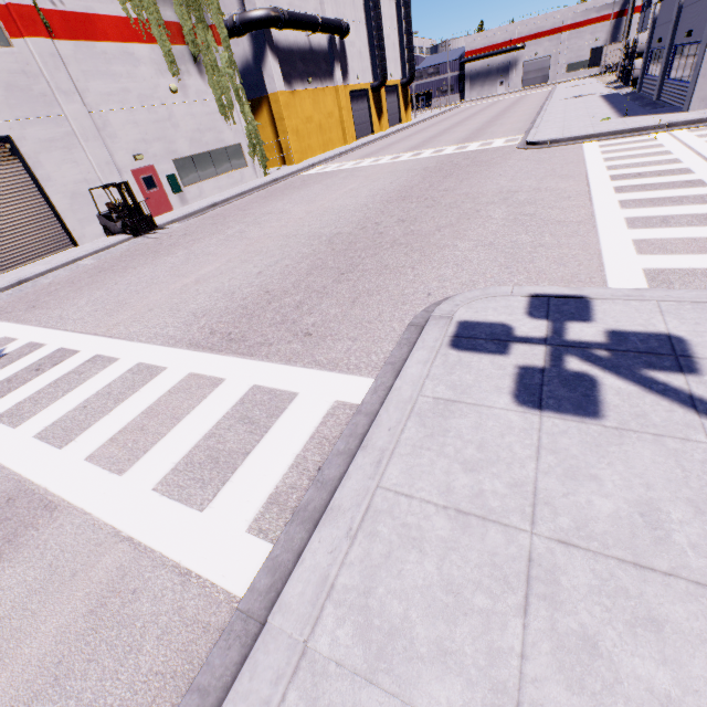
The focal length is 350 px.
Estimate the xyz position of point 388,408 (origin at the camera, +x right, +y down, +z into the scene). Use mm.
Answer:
(389, 611, 3949)

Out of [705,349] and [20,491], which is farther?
[20,491]

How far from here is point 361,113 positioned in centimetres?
3959

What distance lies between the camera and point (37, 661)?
2799 mm

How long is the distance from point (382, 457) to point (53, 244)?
19.4 meters

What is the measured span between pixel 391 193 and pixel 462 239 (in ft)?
22.8

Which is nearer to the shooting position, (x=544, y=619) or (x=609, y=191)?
(x=544, y=619)

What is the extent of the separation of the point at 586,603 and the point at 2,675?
14.2 ft

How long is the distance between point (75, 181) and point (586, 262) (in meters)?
20.3

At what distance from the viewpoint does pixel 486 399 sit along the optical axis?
150 inches

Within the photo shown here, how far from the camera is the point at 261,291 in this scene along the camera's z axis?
27.3 feet

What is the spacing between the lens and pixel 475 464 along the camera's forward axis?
10.5 feet

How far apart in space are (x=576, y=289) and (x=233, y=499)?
541 cm

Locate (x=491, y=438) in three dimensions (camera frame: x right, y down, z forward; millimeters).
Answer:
(1321, 812, 3395)

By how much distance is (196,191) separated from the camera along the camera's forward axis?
70.5ft

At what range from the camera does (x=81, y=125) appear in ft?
51.9

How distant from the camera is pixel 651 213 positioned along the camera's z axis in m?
7.81

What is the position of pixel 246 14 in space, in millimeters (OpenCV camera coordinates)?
(-7124, -22628, 23625)

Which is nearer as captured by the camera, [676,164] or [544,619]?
[544,619]

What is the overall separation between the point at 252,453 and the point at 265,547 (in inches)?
47.0

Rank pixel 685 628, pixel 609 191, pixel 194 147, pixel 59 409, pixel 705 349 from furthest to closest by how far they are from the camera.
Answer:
pixel 194 147
pixel 609 191
pixel 59 409
pixel 705 349
pixel 685 628

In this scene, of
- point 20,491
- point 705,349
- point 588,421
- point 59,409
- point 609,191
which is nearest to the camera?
point 588,421

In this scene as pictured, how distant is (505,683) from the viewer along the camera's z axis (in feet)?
6.58
